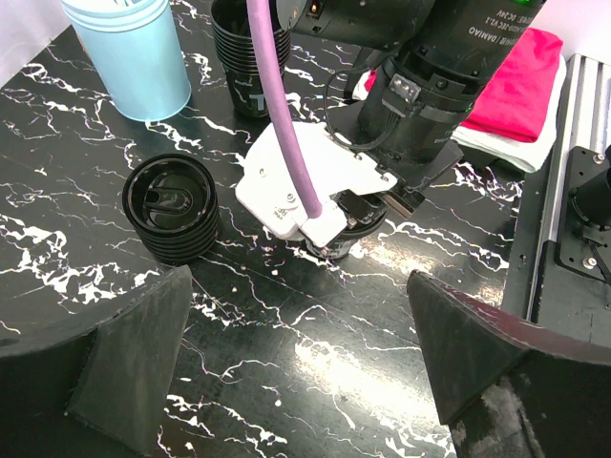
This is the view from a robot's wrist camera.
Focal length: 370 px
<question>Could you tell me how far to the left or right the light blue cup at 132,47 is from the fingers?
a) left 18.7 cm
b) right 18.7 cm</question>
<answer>a</answer>
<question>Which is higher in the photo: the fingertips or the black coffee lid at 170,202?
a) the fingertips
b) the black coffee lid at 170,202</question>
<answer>b</answer>
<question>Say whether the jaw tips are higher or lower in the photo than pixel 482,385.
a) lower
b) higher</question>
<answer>b</answer>
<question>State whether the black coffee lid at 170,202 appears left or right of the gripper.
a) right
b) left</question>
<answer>b</answer>
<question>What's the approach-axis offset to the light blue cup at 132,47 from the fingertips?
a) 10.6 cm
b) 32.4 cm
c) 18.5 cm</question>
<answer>b</answer>
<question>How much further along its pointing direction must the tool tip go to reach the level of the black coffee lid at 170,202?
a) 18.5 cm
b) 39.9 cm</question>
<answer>a</answer>
